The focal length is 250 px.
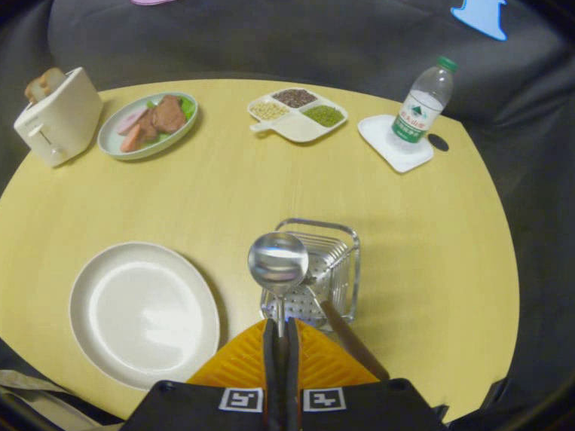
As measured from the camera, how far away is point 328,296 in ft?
0.905

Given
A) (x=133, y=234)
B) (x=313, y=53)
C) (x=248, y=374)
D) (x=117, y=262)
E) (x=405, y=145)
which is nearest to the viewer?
(x=248, y=374)

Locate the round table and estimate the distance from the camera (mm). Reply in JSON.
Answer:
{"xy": [438, 276], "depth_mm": 302}

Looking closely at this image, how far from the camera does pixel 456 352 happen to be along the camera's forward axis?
0.799 ft

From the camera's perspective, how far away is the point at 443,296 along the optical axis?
0.944ft

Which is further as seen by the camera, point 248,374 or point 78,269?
point 78,269

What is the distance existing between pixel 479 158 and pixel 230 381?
2.104 ft

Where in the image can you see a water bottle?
[423,104]

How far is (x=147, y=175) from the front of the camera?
35.1 cm

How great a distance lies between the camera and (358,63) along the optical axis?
0.488 m

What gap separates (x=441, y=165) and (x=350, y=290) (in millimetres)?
337

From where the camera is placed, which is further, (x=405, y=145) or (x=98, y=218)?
(x=405, y=145)

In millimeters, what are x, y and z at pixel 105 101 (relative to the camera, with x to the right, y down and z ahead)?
(-511, -379, 480)

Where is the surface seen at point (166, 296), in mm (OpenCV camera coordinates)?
(-143, 109, 253)

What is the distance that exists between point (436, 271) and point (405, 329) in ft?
0.356

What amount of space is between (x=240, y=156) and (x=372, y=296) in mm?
305

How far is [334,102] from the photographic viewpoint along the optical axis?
1.466ft

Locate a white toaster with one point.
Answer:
(59, 119)

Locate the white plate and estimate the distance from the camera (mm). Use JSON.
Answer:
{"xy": [144, 313], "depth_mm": 240}

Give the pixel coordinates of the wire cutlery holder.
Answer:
[341,246]

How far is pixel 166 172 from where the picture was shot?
14.01 inches

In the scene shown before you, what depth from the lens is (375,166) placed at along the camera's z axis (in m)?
0.386

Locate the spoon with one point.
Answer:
(278, 261)
